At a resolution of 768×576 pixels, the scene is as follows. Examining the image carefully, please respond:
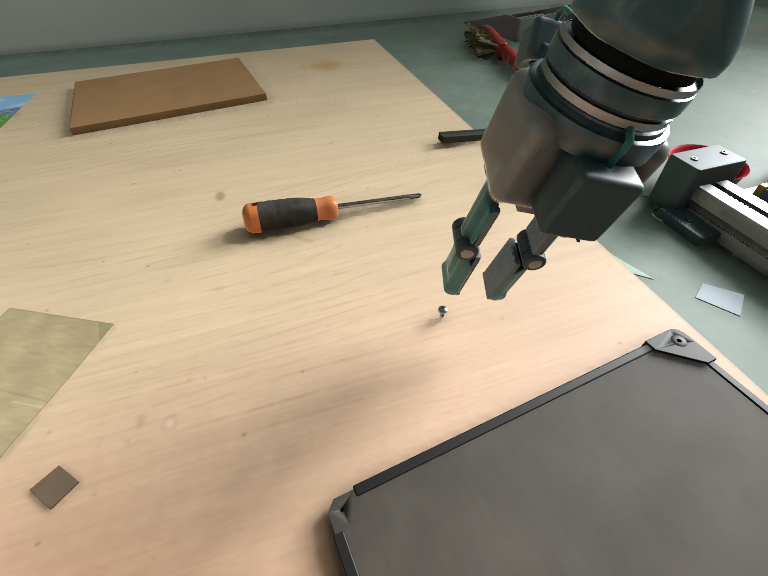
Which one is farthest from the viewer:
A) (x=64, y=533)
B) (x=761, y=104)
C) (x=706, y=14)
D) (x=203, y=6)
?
(x=203, y=6)

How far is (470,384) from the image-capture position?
31.2 centimetres

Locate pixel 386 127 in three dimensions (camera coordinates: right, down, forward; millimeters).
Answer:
(4, -248, 630)

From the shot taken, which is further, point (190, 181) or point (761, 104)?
point (761, 104)

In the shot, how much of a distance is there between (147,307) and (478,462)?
31.1 cm

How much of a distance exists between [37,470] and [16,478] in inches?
0.47

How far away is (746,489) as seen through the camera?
248 millimetres

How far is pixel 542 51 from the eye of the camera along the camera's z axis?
9.48 inches

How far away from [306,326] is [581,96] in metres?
0.264

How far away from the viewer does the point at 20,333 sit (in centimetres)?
35.0

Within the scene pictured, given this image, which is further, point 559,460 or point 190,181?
point 190,181

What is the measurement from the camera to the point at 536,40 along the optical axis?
243 millimetres

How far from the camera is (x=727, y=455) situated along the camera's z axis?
263 millimetres

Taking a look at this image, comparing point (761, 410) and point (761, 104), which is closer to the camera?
point (761, 410)

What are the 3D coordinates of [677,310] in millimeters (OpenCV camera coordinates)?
(269, 21, 374)

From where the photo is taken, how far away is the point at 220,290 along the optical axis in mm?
385

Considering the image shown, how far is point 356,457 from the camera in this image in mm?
274

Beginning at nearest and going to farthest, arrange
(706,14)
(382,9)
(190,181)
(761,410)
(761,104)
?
1. (706,14)
2. (761,410)
3. (190,181)
4. (761,104)
5. (382,9)

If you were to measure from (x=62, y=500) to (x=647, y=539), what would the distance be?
35.2 centimetres

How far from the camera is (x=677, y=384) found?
299mm

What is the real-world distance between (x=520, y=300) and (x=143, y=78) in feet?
2.617

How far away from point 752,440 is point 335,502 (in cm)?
27.5

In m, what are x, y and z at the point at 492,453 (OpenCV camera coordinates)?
(0.071, 0.108, 0.265)
